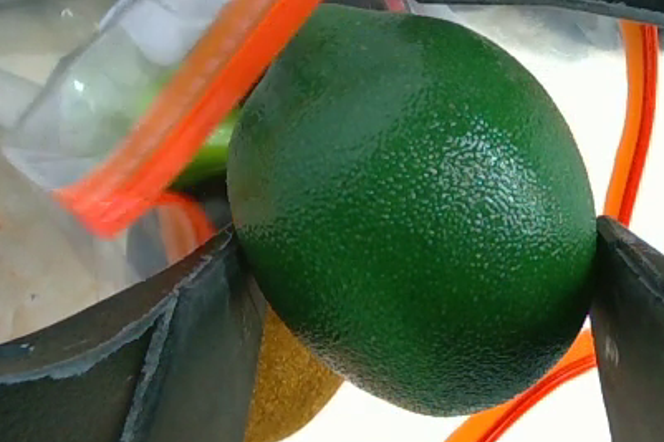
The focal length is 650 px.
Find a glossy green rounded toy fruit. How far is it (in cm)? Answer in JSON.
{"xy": [411, 202], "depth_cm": 10.4}
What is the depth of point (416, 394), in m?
0.12
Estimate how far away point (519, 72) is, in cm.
12.3
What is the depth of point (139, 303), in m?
0.09
